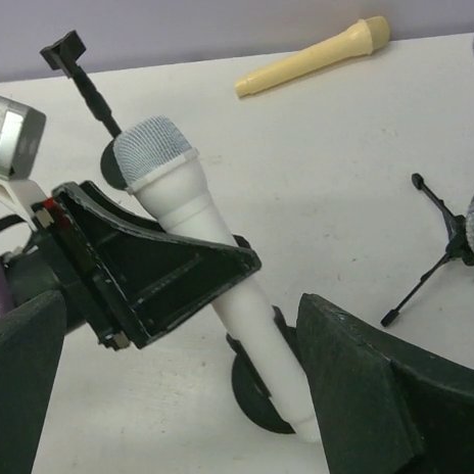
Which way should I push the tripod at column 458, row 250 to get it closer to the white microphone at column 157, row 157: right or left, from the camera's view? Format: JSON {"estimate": "left"}
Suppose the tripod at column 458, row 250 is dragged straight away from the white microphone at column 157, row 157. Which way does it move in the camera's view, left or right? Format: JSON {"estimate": "right"}
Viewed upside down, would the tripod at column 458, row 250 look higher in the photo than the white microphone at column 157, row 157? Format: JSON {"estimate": "yes"}
